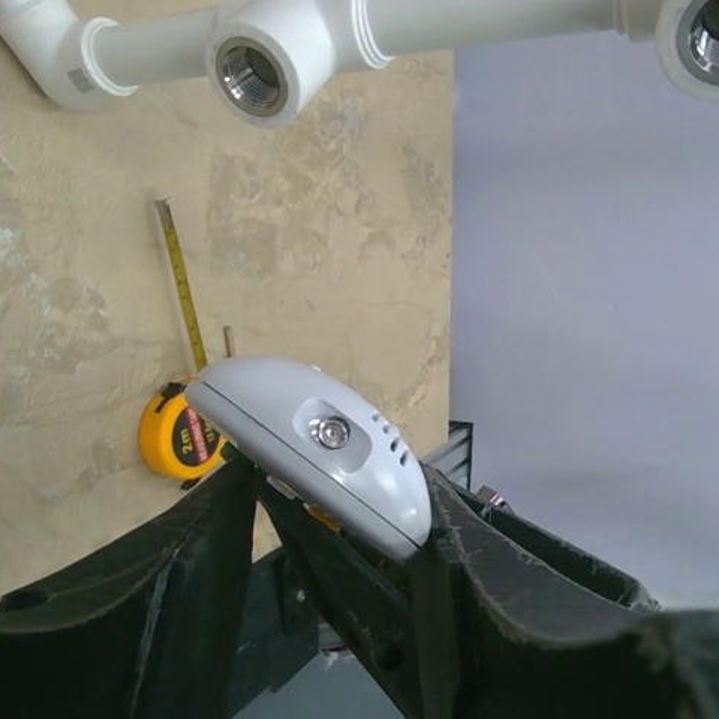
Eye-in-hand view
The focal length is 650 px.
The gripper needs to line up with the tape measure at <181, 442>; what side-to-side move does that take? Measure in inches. About 4.0 in to the left.
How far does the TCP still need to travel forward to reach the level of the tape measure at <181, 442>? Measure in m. That'd be 0.143 m.
